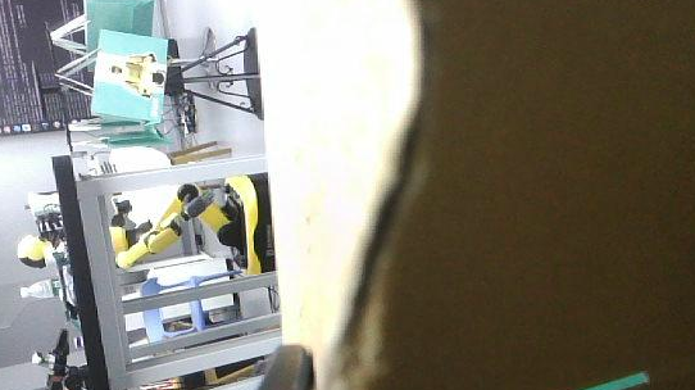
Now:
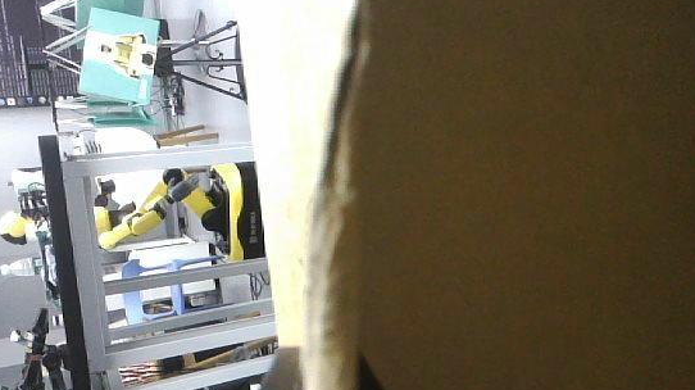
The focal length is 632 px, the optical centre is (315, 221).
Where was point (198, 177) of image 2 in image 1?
[212, 193]
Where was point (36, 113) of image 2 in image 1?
[51, 138]
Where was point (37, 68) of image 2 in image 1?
[50, 93]
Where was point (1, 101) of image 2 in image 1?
[17, 128]
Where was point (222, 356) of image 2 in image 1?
[243, 370]
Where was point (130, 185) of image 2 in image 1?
[145, 201]
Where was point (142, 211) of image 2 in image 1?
[159, 228]
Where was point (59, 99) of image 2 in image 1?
[73, 122]
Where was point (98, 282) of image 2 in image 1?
[116, 302]
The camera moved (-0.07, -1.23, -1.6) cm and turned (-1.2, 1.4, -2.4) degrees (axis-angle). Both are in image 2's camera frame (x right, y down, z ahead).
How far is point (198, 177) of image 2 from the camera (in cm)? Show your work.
Same point in image 1: (212, 193)
Lens distortion: small
Corrected for the turn = (212, 193) rotated by (1.2, -1.4, 2.4) degrees = (197, 175)
Shift in y = 175 − 177 = -2 px, too small to triangulate
Estimated depth ≈ 472.4 cm
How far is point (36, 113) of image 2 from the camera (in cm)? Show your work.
Same point in image 1: (51, 138)
Lens distortion: small
Corrected for the turn = (51, 138) rotated by (1.2, -1.4, 2.4) degrees = (36, 112)
Shift in y = 112 − 113 = -1 px, too small to triangulate
Estimated depth ≈ 493.7 cm
